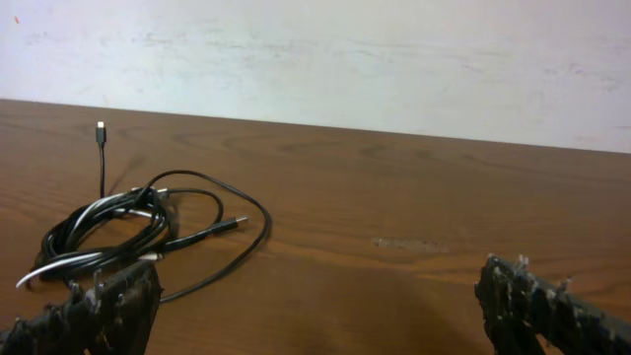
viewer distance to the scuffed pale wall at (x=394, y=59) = 54.2cm
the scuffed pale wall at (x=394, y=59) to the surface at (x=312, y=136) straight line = 19.3cm
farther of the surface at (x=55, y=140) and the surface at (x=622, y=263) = the surface at (x=55, y=140)
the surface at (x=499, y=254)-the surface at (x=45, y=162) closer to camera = the surface at (x=499, y=254)
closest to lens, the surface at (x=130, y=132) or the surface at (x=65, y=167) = the surface at (x=65, y=167)
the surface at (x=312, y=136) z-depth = 58.2cm
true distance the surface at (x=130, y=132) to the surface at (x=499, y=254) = 60.7cm
